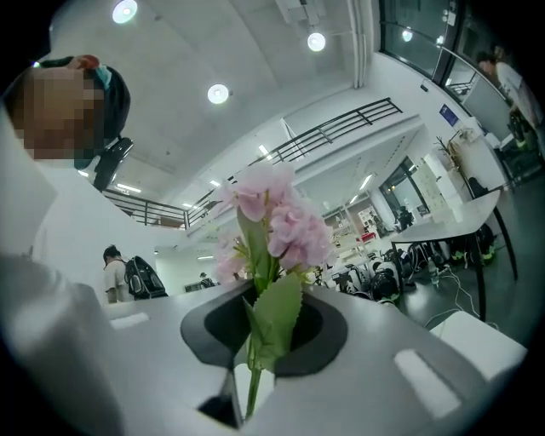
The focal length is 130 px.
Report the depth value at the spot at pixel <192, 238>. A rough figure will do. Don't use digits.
Thirteen feet
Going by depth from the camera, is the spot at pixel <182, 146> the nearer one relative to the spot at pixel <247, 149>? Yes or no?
Yes
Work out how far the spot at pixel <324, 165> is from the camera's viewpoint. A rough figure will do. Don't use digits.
Eight feet
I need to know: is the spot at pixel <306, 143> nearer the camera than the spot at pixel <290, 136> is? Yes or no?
Yes
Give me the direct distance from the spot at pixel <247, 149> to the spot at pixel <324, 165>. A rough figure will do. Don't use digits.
Twelve feet
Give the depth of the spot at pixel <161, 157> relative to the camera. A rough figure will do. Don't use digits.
Twelve feet
